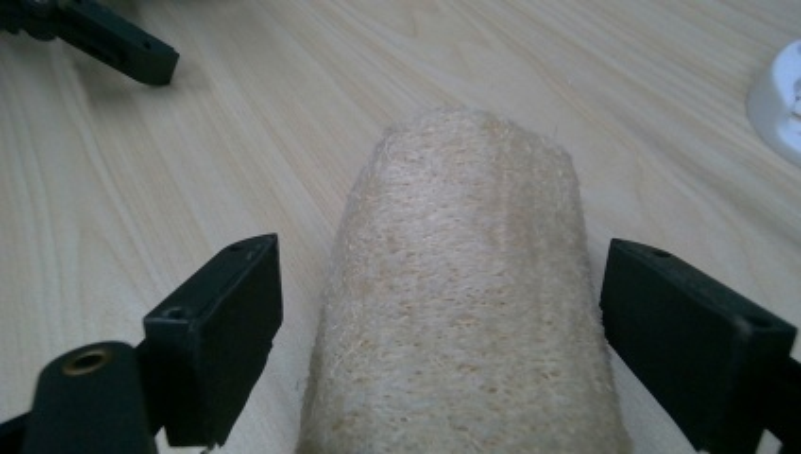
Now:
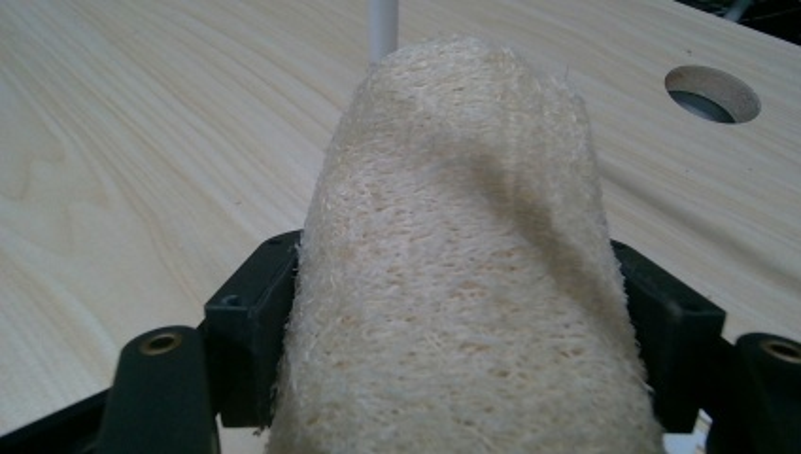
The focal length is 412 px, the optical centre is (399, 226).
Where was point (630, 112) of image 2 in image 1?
out of view
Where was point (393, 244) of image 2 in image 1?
moved
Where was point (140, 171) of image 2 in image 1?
[510, 23]
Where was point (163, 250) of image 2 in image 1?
[554, 85]
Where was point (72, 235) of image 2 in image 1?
[467, 65]
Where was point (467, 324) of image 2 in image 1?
moved
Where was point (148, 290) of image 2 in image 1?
[550, 112]
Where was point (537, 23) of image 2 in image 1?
out of view
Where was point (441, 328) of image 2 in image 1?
moved
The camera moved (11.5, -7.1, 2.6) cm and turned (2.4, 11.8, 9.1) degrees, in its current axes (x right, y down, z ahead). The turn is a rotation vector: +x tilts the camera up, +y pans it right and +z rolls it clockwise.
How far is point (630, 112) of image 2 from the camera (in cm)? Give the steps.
In image 1: out of view, so can't triangulate
Estimated depth ≈ 21.4 cm
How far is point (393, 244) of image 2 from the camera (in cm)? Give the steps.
In image 1: it moved, so can't triangulate
Estimated depth ≈ 6.5 cm
